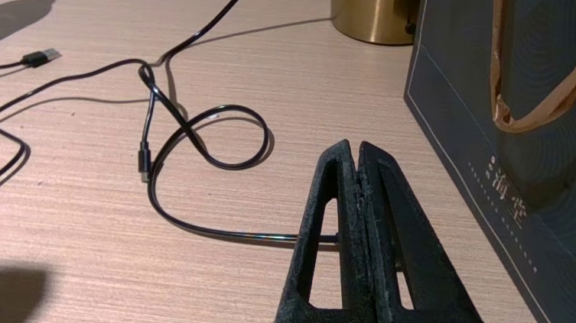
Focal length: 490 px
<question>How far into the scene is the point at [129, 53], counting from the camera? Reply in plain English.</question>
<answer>Approximately 0.483 m.</answer>
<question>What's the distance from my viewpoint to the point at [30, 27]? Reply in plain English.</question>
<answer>Close to 0.527 m.</answer>
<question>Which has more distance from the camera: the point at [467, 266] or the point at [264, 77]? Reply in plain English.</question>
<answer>The point at [264, 77].</answer>
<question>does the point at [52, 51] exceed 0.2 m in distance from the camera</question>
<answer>Yes.</answer>
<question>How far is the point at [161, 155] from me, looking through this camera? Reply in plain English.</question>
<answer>Maybe 0.366 m.</answer>
